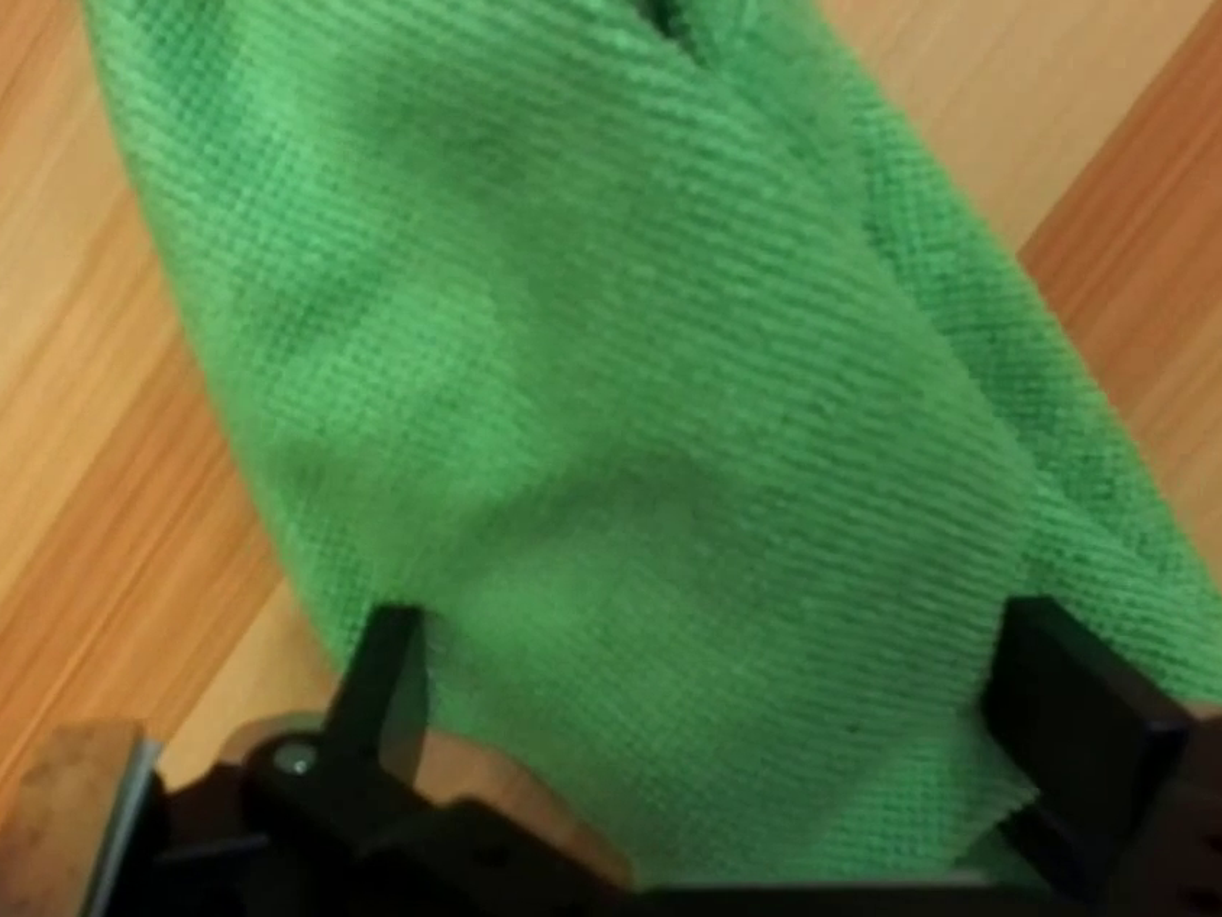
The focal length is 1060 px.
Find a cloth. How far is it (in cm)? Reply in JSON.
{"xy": [660, 400], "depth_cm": 13.4}
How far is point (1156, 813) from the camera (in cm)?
9.6
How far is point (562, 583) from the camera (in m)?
0.146
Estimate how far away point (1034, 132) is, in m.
0.144
